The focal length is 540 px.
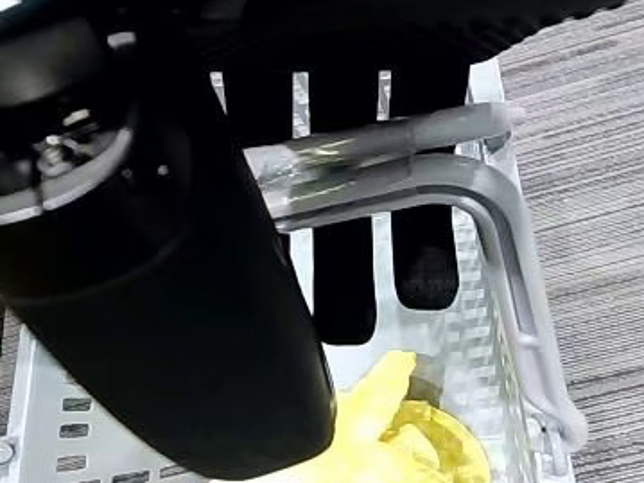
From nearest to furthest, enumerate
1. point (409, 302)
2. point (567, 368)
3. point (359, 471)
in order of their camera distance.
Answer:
point (409, 302) → point (359, 471) → point (567, 368)

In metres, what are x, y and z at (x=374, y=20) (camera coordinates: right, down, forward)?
(0.006, -0.025, 0.062)

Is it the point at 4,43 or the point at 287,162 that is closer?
the point at 4,43

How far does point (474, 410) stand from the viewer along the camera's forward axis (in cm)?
40.4

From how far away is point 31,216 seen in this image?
0.051 meters

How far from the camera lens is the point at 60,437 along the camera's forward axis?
0.284 m

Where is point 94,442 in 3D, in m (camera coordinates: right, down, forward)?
(-0.130, 0.114, 0.302)

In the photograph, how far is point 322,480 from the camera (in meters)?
0.346

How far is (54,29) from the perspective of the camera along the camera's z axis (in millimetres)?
53

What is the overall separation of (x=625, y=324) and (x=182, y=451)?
2.101 ft

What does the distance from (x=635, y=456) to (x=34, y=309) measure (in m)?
0.632

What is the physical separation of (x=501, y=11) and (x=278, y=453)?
0.253 ft

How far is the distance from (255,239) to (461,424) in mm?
371

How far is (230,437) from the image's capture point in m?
0.086

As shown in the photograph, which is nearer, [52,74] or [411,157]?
[52,74]

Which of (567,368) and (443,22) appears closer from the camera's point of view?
(443,22)

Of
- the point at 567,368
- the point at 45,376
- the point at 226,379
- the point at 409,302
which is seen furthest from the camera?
the point at 567,368

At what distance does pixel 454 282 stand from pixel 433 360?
0.983 ft

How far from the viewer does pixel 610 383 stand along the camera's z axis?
0.588m

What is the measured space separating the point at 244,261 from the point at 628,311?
26.00 inches

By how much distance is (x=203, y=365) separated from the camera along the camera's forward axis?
7.1 cm

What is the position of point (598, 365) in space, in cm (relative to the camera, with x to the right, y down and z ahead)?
(29.7, 13.4, 59.9)

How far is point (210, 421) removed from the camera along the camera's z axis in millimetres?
81
